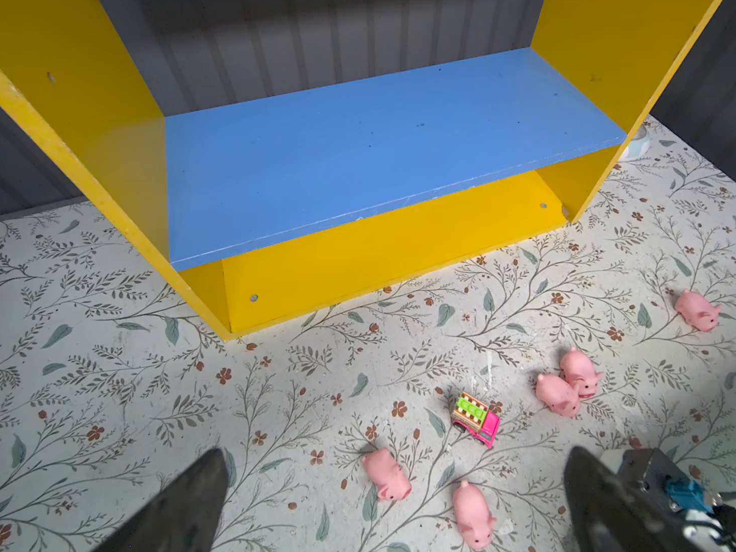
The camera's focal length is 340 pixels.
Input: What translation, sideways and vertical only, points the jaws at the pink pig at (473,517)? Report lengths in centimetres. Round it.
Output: right by 7, down by 22
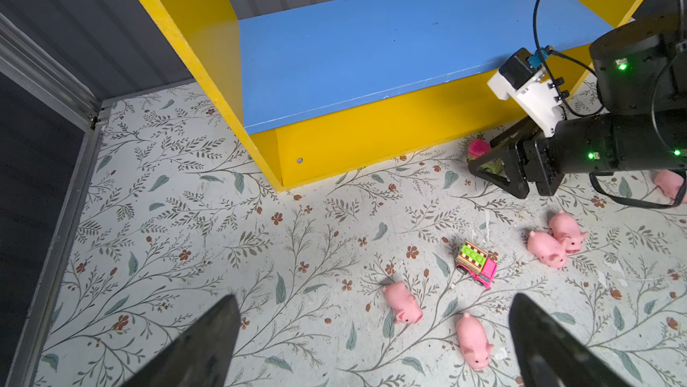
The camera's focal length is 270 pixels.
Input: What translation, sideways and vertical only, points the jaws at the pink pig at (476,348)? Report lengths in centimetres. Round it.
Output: right by 11, down by 21
